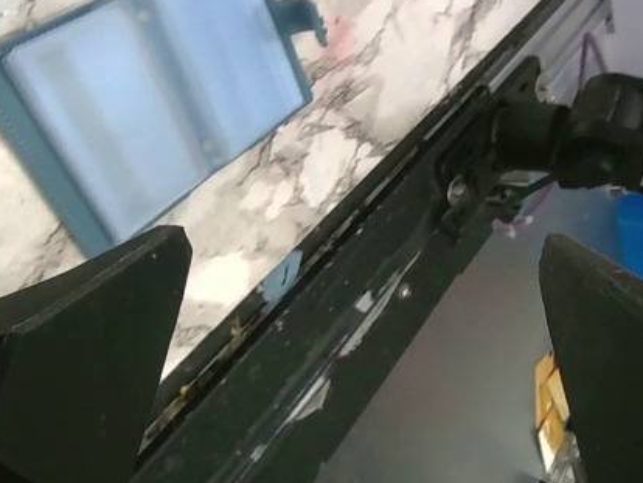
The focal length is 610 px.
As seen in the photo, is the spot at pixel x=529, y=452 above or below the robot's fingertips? The spot at pixel x=529, y=452 appears below the robot's fingertips in the photo.
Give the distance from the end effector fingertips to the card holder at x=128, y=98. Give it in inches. 7.1 inches in a straight line.
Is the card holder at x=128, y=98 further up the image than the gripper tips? Yes.
